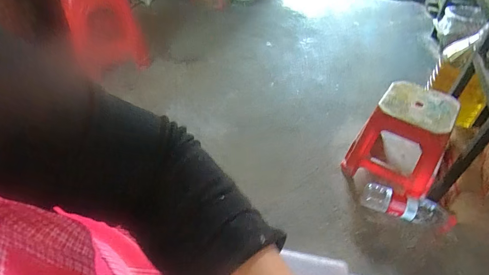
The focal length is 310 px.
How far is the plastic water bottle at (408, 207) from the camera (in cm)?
115.0
